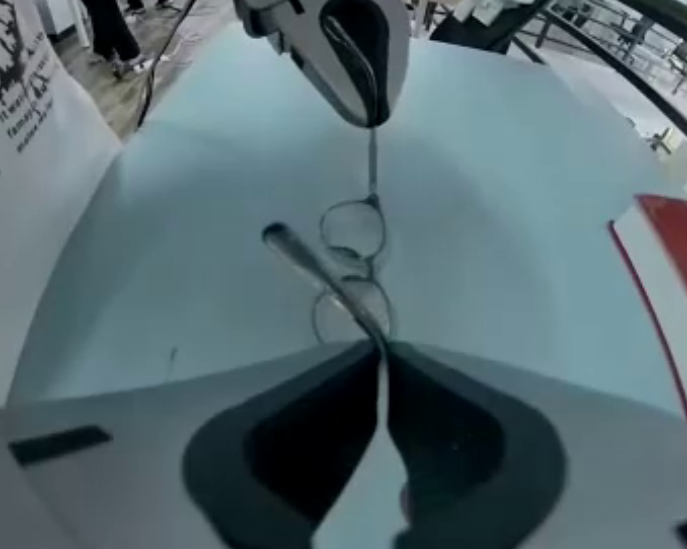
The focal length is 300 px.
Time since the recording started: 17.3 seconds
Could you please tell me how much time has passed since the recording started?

17.3 seconds have passed since the recording started.

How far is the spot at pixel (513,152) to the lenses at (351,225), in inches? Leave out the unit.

9.2

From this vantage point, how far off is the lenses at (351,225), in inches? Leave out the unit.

10.0

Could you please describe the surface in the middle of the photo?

It is a smooth, pale blue tabletop.

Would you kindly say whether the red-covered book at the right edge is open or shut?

Shut

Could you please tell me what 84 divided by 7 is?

12

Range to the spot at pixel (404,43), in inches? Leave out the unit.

6.9

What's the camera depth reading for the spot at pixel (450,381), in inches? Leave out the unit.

3.3

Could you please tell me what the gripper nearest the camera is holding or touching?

An arm of the eyeglasses

